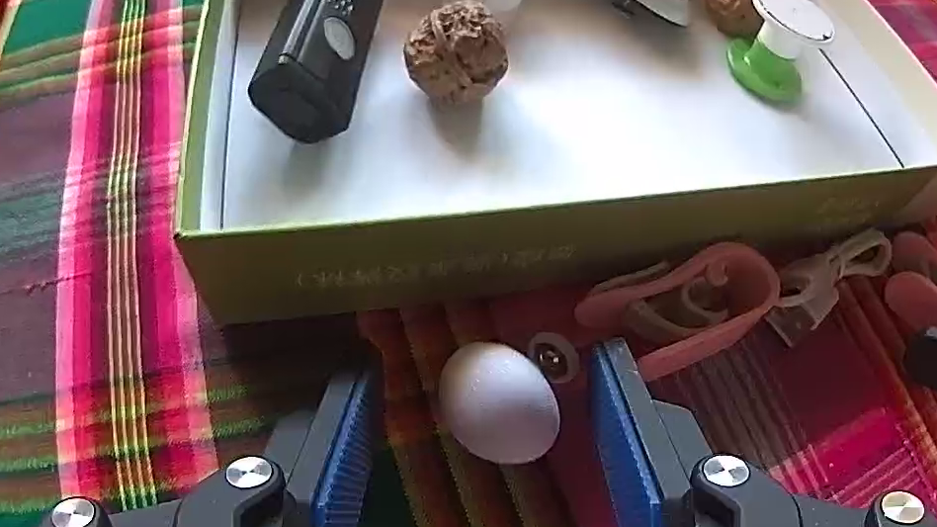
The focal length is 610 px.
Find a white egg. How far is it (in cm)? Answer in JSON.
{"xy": [499, 403], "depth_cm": 10.3}
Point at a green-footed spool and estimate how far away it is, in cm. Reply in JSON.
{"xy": [776, 43], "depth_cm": 19.3}
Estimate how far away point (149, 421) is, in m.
0.112
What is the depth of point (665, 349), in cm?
12.6
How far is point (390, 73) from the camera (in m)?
0.182
